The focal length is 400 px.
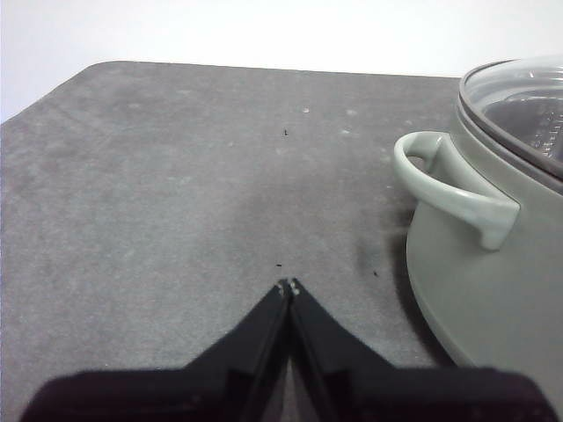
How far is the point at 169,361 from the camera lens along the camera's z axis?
0.769 ft

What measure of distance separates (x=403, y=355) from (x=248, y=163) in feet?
0.856

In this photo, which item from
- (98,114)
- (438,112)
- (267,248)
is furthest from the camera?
(438,112)

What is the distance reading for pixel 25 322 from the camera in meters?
0.251

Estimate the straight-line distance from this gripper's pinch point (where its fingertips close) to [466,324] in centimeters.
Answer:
11.4

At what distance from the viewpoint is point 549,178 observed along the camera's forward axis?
0.151 meters

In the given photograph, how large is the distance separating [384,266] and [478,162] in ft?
0.472

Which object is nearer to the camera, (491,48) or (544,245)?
(544,245)

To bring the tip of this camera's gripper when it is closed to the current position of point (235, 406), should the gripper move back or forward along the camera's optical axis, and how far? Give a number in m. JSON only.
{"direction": "back", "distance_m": 0.073}

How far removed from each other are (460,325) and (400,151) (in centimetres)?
9.3

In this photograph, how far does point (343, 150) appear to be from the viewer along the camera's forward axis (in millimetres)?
474

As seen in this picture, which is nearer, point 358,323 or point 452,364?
point 452,364

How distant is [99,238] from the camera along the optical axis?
0.320m

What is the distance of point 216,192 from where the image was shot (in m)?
0.384

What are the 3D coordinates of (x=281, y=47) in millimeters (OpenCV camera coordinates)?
(-13, -299, 725)

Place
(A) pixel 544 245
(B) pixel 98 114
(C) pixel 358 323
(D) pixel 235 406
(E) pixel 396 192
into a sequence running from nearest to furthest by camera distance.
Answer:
(D) pixel 235 406
(A) pixel 544 245
(C) pixel 358 323
(E) pixel 396 192
(B) pixel 98 114

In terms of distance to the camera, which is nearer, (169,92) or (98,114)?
(98,114)

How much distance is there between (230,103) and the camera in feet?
1.915

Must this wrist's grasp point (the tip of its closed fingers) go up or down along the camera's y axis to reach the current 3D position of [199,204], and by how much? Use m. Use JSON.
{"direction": "up", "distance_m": 0.034}

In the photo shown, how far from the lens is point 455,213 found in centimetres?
17.0

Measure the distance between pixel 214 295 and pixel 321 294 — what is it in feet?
0.248

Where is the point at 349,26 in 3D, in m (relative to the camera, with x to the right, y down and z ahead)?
(0.108, -0.326, 0.707)

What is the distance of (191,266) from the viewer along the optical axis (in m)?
0.300

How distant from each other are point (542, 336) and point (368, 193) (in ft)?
0.809

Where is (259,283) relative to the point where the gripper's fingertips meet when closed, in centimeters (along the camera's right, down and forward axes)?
(-2.1, 2.5, 15.7)

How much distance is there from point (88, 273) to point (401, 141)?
232 millimetres

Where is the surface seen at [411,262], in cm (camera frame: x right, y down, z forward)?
(7.8, 3.2, 25.5)
